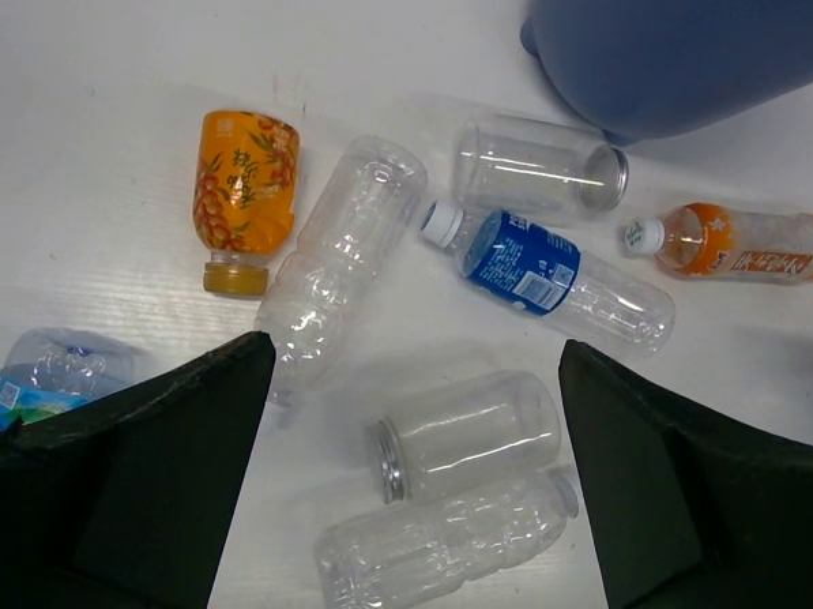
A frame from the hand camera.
1. What is the forward (approach-axis) distance from the jaw tips to the bottle at (700, 240)? Report lengths in cm. A rough figure will do.
22
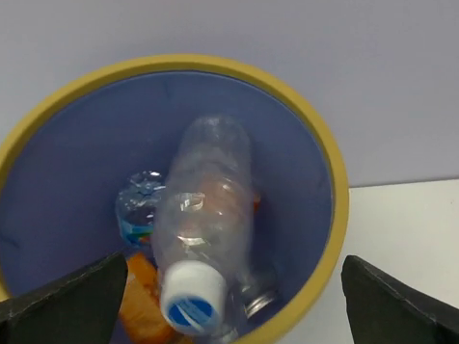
2. What is the forward (approach-axis) distance from the jaw tips to the bin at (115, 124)? Report lengths in cm. A rough figure will do.
19
